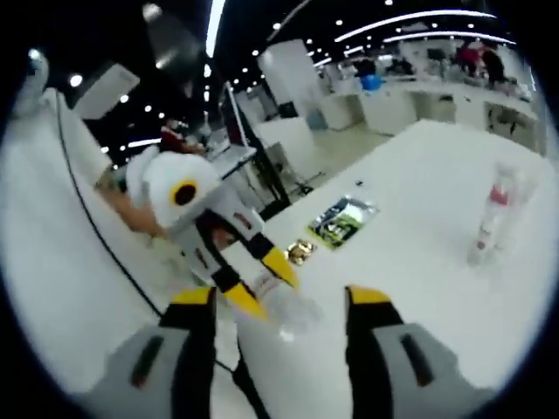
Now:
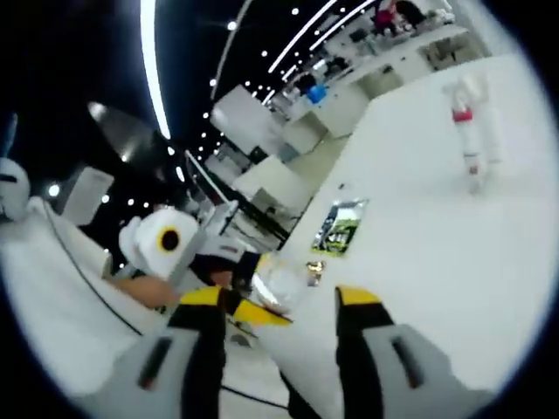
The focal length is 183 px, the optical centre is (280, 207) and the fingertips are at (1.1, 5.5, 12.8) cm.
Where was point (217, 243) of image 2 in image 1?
[232, 209]
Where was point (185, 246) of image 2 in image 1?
[198, 201]
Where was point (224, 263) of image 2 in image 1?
[230, 228]
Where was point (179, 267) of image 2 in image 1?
[182, 220]
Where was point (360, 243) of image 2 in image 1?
[356, 245]
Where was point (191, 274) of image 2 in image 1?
[192, 228]
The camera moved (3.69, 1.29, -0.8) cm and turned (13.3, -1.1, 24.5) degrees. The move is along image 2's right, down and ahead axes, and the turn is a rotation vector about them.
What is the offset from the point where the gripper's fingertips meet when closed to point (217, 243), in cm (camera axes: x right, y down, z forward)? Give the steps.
Same point in image 1: (232, 209)
Lens distortion: too large to triangulate
Depth: about 19.8 cm
Right of the camera: about -7.2 cm
Down from the camera: about 4.2 cm
From the fingertips = (right, down, depth) - fingertips = (-7.2, 4.2, 19.8) - (1.1, 5.5, 12.8) = (-8.3, -1.3, 7.0) cm
If I closed now, would that point be between the fingertips? no
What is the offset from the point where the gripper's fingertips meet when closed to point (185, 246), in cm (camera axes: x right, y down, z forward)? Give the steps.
Same point in image 1: (198, 201)
Lens distortion: too large to triangulate
Depth: about 17.7 cm
Right of the camera: about -10.3 cm
Down from the camera: about 4.3 cm
From the fingertips = (right, down, depth) - fingertips = (-10.3, 4.3, 17.7) - (1.1, 5.5, 12.8) = (-11.4, -1.2, 4.9) cm
If I closed now, would that point be between the fingertips? no
